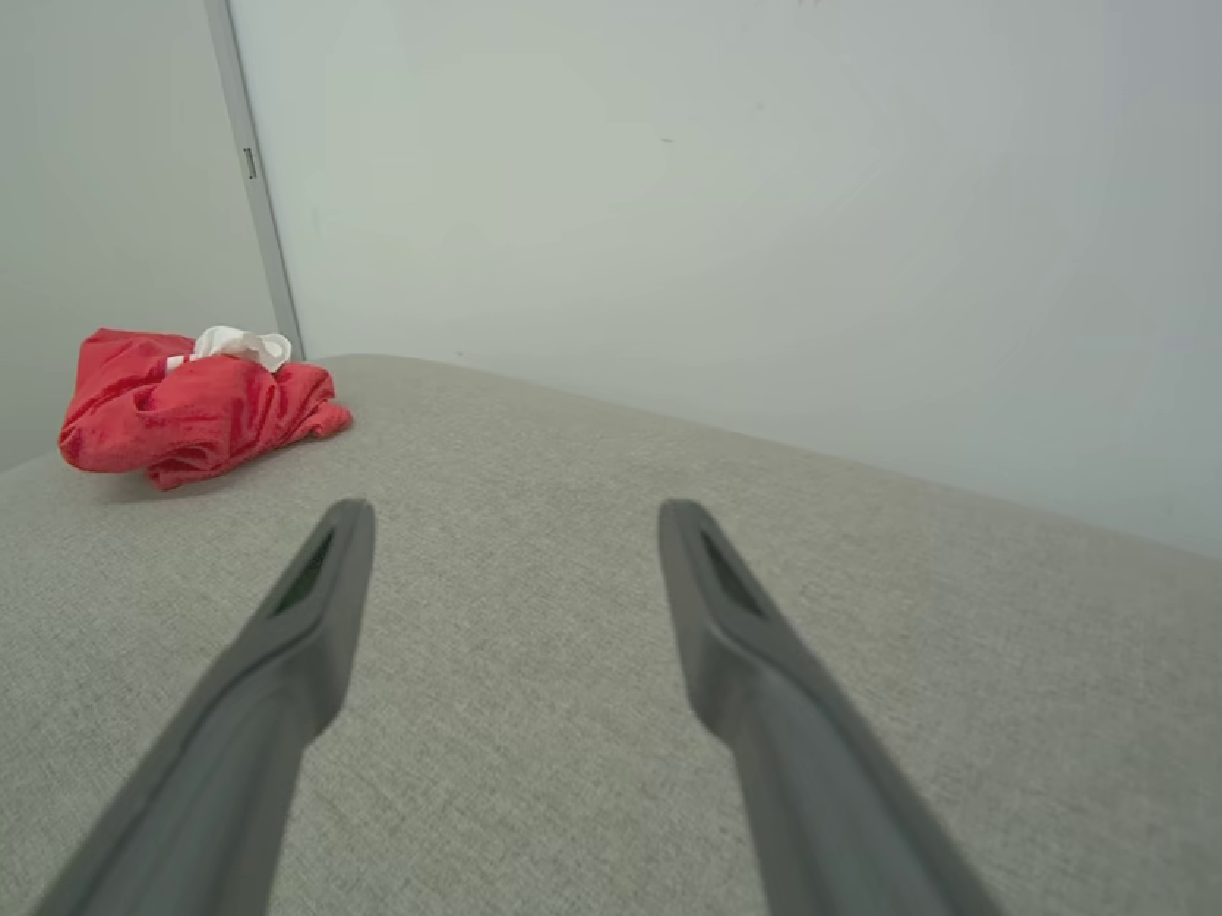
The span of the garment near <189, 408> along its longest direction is 156 millimetres.
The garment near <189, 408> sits 395 millimetres from the camera.
